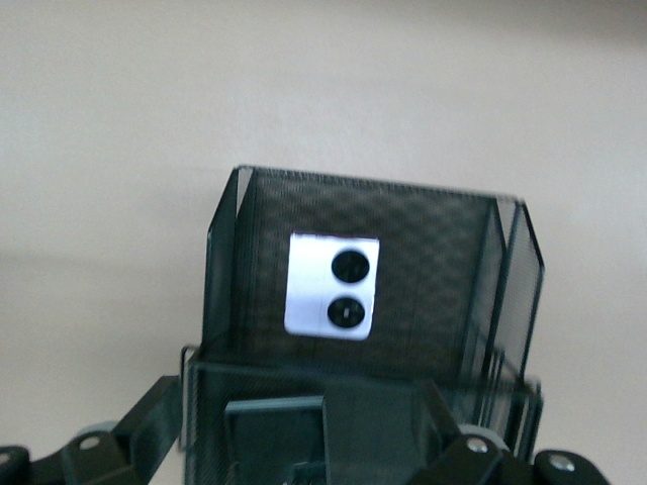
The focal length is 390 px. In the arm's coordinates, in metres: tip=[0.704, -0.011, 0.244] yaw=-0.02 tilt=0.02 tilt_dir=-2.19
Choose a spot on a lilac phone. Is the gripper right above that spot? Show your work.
Lilac phone: at (333, 287)
Spot straight below the gripper: (313, 289)
Gap right in the image: about 0.017 m
Gap up in the image: about 0.002 m
Image right, in the arm's axes = (cos(yaw), sin(yaw)) = (cos(-0.02), sin(-0.02)) = (1.000, -0.020)
Image up, in the arm's axes = (-sin(yaw), cos(yaw)) = (0.020, 1.000)
Move = gap right * image right + gap up * image up = 0.017 * (1.000, -0.020) + 0.002 * (0.020, 1.000) = (0.017, 0.002) m
Target = tip + move = (0.704, -0.011) + (0.017, 0.002) = (0.721, -0.009) m
Distance to move = sqrt(0.017^2 + 0.002^2) = 0.017 m
Lined up (within 0.02 m)? 0.017 < 0.02, so yes
